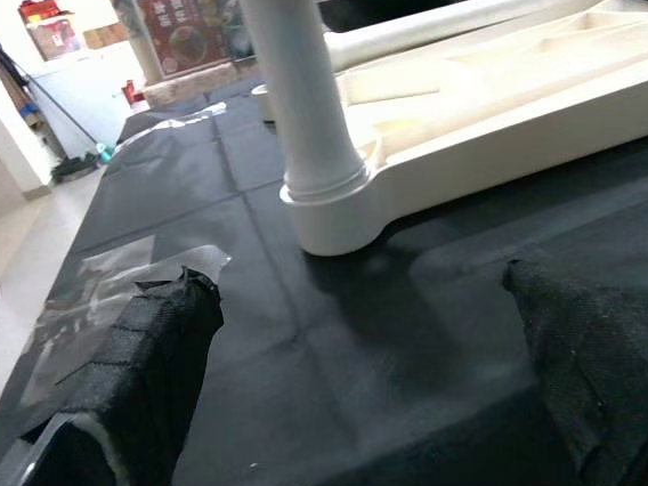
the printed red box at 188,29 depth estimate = 120.2 centimeters
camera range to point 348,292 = 24.7 centimeters
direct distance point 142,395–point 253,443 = 12.6 centimeters
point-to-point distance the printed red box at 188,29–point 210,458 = 123.9 centimeters
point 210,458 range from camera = 18.2 centimeters
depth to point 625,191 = 25.4 centimeters
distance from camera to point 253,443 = 18.2 centimeters
